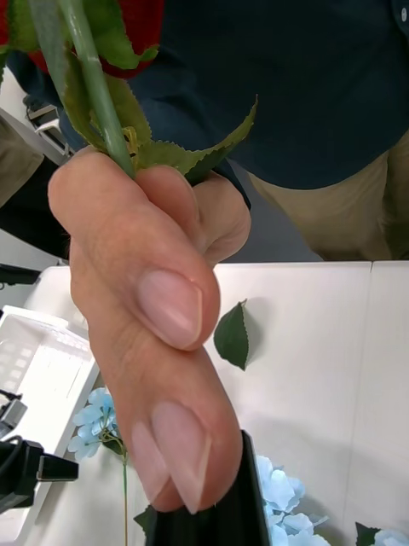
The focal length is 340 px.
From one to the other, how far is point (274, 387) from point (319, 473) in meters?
0.11

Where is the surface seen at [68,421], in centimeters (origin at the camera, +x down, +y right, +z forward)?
(26.0, -23.2, 58.6)

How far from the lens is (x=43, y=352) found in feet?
2.53

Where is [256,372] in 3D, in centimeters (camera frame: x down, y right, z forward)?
(14.1, 8.2, 48.2)

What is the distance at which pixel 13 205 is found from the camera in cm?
122.3

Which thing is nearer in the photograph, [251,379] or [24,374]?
[251,379]

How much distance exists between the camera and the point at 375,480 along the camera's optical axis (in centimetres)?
35.3

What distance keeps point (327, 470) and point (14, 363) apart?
2.231 ft

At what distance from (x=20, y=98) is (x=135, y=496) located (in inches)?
92.08

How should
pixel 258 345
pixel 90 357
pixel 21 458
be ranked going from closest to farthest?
pixel 21 458 < pixel 258 345 < pixel 90 357

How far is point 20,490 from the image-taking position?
39.3 cm

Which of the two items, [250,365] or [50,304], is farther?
[50,304]

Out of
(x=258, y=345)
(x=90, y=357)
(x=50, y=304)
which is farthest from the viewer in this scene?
(x=50, y=304)

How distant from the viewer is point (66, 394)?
666mm

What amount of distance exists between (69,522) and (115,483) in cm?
10.7

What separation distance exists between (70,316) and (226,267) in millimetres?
422

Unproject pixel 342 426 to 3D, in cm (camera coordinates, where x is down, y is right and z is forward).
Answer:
(18.0, 16.8, 39.4)

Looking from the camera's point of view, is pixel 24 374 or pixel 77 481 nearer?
pixel 77 481

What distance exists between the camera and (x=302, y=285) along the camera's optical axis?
507mm

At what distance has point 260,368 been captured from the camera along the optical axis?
48.2 centimetres

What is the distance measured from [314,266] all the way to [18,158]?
1.04m

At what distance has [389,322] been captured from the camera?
0.42m

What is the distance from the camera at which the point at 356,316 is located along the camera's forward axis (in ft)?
1.45
